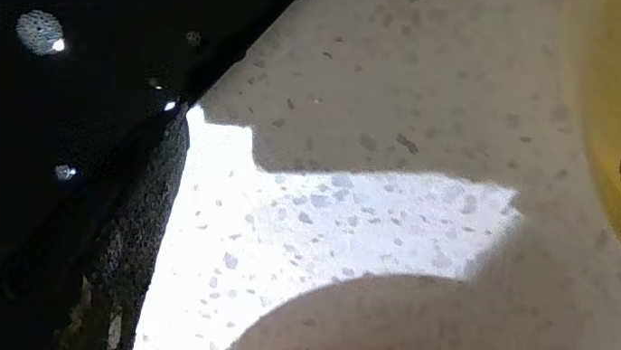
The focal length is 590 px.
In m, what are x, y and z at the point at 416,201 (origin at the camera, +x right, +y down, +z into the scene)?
(0.028, 0.007, 0.152)

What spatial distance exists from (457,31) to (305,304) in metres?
0.084

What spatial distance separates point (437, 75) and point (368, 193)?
35 mm

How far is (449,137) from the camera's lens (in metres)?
0.144

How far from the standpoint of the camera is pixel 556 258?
158mm

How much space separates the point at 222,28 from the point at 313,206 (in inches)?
1.98

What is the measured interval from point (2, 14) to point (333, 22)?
73 mm

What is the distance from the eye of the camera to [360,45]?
0.136 meters

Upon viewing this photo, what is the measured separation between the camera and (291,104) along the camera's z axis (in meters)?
0.143

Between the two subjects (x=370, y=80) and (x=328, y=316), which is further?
(x=328, y=316)

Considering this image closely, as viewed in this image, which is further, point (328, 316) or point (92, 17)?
point (328, 316)

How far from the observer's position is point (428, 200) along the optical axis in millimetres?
152

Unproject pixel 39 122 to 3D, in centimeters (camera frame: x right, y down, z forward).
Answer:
(-6.4, -1.3, 14.4)

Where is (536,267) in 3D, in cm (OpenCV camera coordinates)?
(6.3, 2.5, 15.9)

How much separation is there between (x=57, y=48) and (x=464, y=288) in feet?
0.393

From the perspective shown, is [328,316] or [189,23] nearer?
[189,23]

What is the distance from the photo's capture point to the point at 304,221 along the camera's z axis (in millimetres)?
156

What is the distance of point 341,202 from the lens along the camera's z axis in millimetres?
153

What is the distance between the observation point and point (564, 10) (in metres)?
0.131

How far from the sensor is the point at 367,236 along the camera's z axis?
157 millimetres
